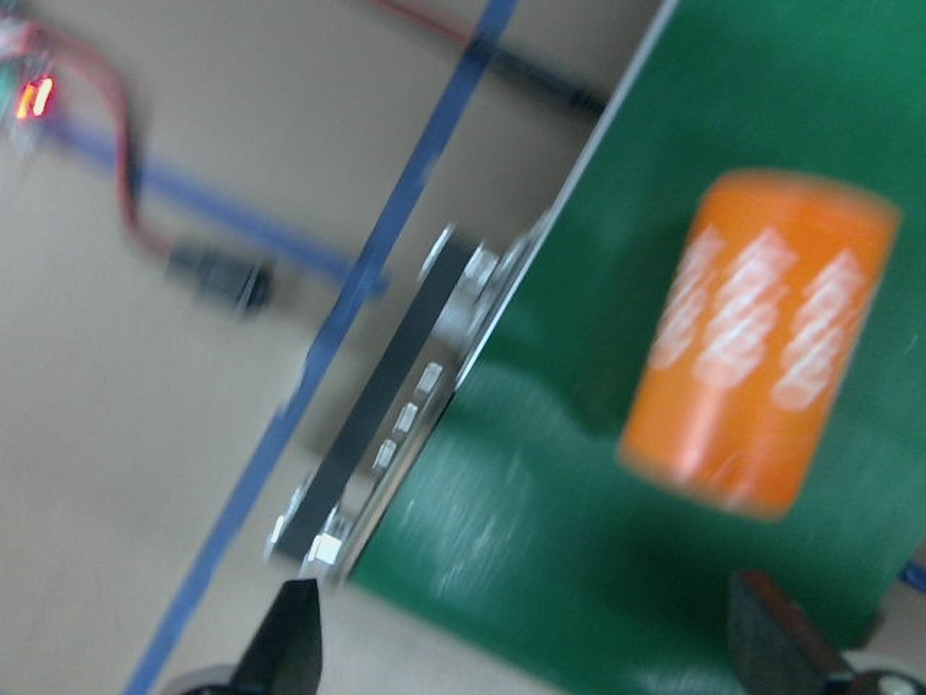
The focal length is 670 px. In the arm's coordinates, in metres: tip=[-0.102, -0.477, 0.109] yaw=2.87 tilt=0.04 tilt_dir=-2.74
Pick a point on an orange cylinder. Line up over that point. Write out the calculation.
Orange cylinder: at (786, 249)
Going straight down, the gripper lands at: (504, 527)
Error right in the image ≈ 0.068 m
Error up in the image ≈ 0.080 m
Image right, in the arm's axes = (cos(yaw), sin(yaw)) = (cos(2.87), sin(2.87)) = (-0.963, 0.268)
Image up, in the arm's axes = (-sin(yaw), cos(yaw)) = (-0.268, -0.963)
Move = error right * image right + error up * image up = 0.068 * (-0.963, 0.268) + 0.080 * (-0.268, -0.963) = (-0.087, -0.059) m
Goal = tip + move = (-0.102, -0.477) + (-0.087, -0.059) = (-0.189, -0.536) m
Length of the move = sqrt((-0.087)^2 + (-0.059)^2) = 0.105 m
Already lined up (within 0.02 m)? 0.105 >= 0.02, so no
